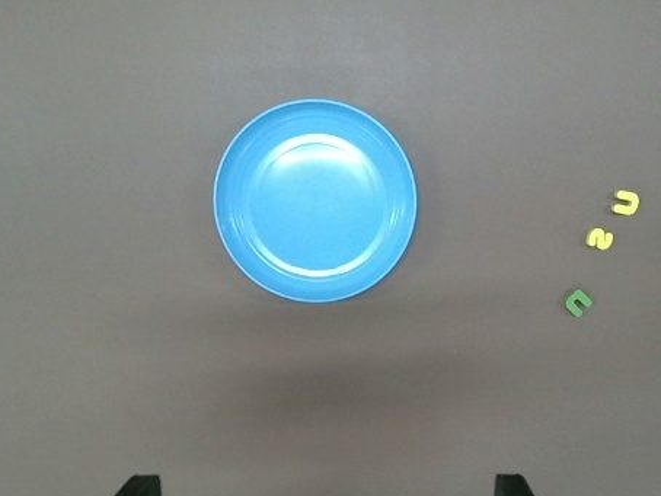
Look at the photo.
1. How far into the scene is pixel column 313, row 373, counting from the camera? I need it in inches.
23.6
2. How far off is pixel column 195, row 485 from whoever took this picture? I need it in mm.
624
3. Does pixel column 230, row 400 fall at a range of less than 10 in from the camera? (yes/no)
No.
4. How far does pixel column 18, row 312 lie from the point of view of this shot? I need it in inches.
23.8
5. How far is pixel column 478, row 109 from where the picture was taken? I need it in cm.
55.7
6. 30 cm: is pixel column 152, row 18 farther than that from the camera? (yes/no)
Yes.
